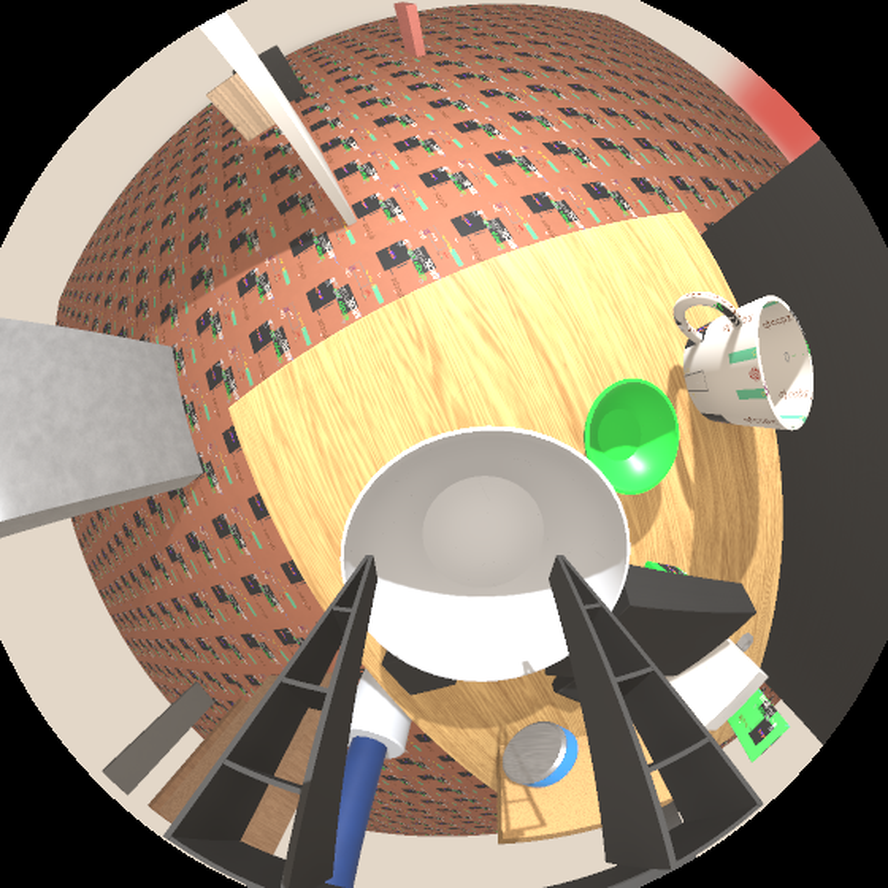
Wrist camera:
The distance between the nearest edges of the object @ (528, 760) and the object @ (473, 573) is 17.4 cm.
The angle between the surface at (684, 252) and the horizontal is 0°.
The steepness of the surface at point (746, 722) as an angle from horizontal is 74°.
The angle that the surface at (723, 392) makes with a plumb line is 3°.
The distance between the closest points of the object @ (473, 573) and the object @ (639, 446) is 2.1 cm.
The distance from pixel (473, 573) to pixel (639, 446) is 16.5 cm.
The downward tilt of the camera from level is 83°.
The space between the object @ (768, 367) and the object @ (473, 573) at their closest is 12.8 cm.
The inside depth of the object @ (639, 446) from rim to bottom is 2.5 cm.
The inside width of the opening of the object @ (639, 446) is 7.6 cm.
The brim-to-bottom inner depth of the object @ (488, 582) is 6.9 cm.
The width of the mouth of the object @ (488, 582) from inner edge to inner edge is 16.2 cm.
